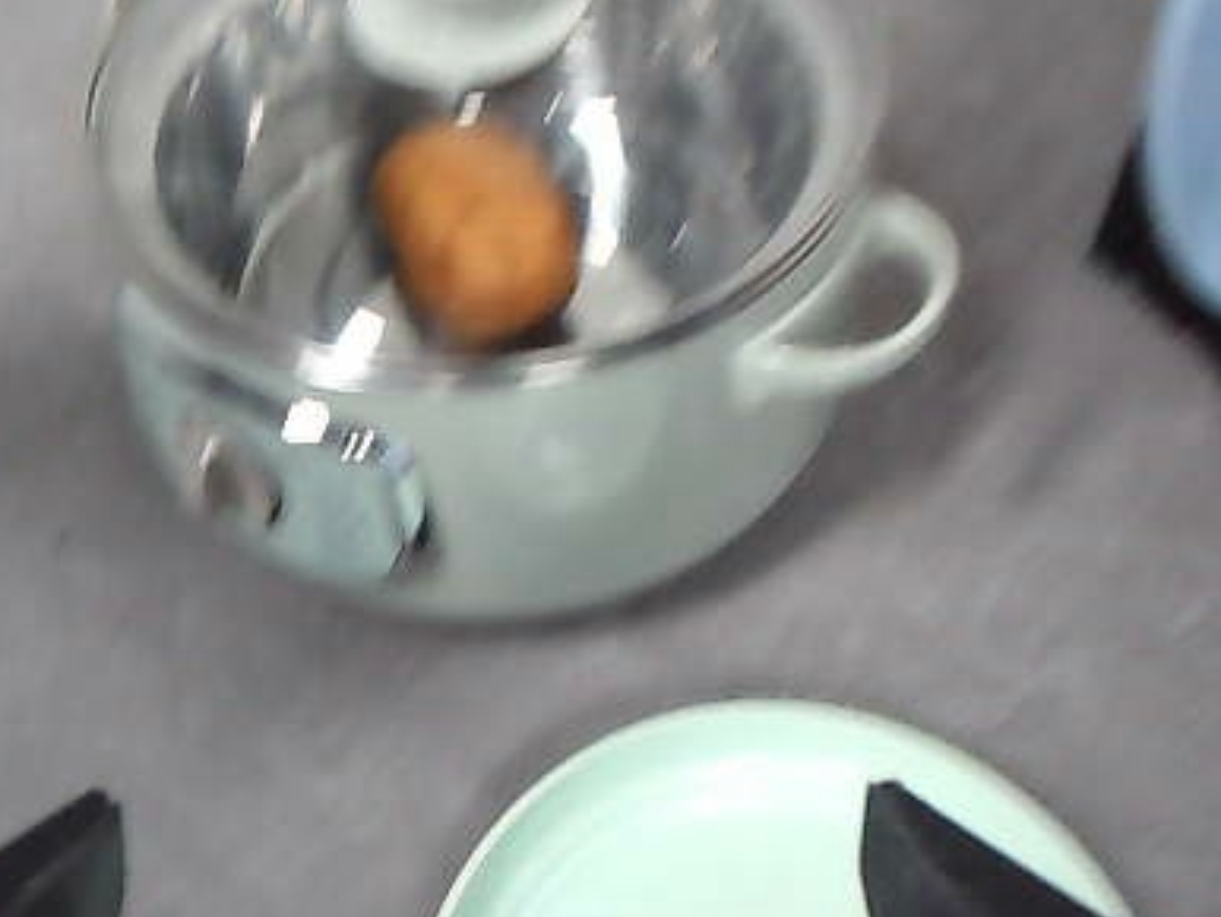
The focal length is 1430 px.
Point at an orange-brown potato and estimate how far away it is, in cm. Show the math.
Position in the image: (476, 213)
Edge pixels: (396, 254), (569, 204)
Apparent size = sqrt((569 - 396)**2 + (254 - 204)**2) = 180 px
Real size ~ 6.0 cm
Depth = focal length * real size / apparent size = 1430 * 6.0 / 180 = 47.7 cm
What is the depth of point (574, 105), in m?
0.523
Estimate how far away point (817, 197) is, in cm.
40.9
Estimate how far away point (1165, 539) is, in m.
0.484
